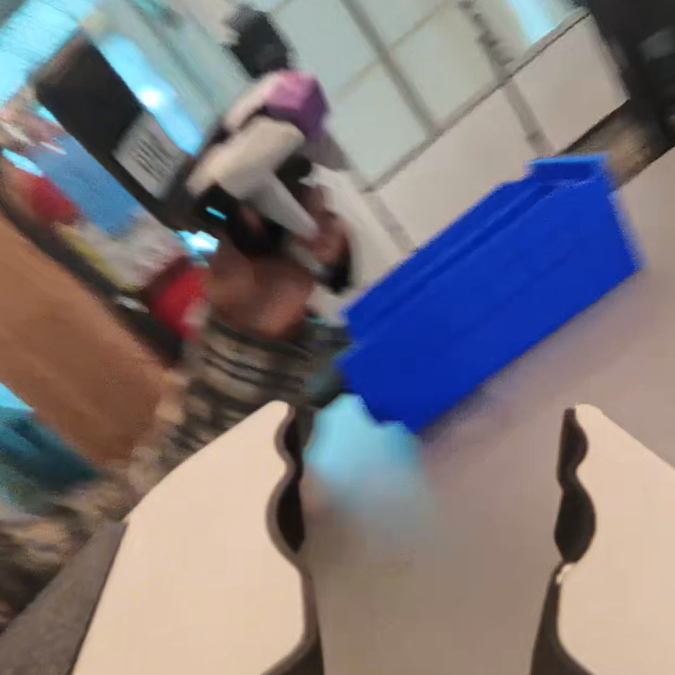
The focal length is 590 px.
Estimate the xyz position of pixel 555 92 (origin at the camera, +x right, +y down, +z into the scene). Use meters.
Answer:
(1.786, -1.873, 4.937)

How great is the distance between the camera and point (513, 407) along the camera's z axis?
1.518 ft

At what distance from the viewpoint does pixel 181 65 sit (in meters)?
4.769

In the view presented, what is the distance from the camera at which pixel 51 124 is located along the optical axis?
83.5 cm

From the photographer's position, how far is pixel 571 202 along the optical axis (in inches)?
19.26

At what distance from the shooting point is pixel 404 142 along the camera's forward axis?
521.5 cm

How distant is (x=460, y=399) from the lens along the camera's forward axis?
0.546 meters

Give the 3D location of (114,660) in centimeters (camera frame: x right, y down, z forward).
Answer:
(-2.6, 3.9, 6.8)

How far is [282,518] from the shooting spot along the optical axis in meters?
0.092

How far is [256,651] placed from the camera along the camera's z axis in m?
0.067

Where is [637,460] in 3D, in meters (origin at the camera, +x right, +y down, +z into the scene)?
(0.054, 0.022, 0.097)

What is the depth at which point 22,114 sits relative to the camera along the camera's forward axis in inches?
32.92
